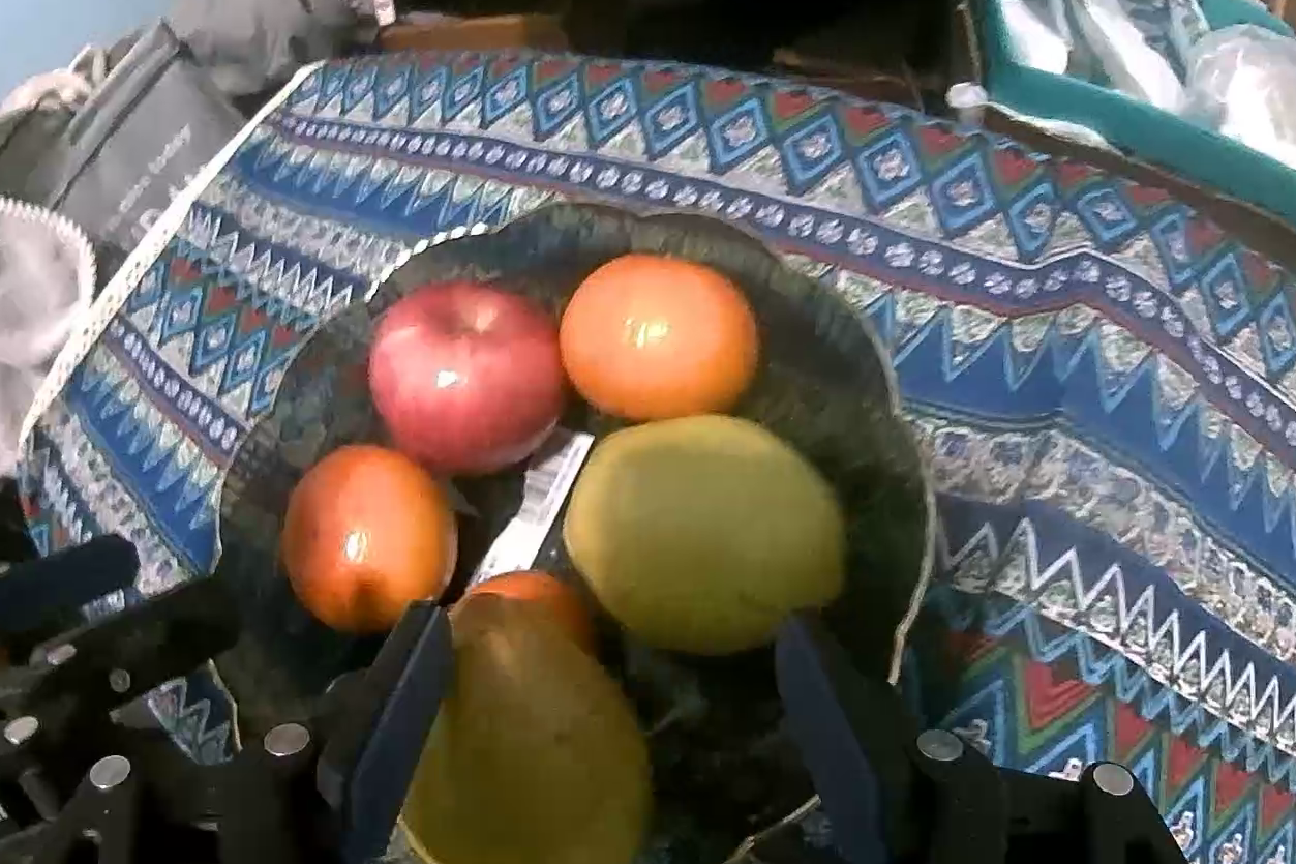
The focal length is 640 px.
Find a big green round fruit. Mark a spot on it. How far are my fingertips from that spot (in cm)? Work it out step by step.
Where the fingertips would meet: at (615, 633), depth ≈ 12.9 cm
Big green round fruit: at (697, 528), depth ≈ 15.8 cm
Ahead = object depth - fingertip depth = 15.8 - 12.9 = 2.9 cm
Right of the fingertips ≈ 2.1 cm
Down from the fingertips ≈ -1.9 cm
Straight-line distance = √(ahead² + right² + down²) = √(2.9² + 2.1² + (-1.9)²) = 4.1 cm
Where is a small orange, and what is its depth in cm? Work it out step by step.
Position in the image: (657, 336)
Edges: (560, 337), (757, 337)
Span in pixels = 757 - 560 = 197 px
True span ≈ 6.2 cm
Depth = focal length · true span / span in pixels = 640 · 6.2 / 197 = 20.1 cm
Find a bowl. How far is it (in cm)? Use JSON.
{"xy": [812, 401], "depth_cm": 18.6}
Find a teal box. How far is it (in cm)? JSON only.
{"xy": [1105, 117], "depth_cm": 25.8}
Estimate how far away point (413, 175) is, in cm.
33.6
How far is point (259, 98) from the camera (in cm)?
62.2
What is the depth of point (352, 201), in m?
0.34
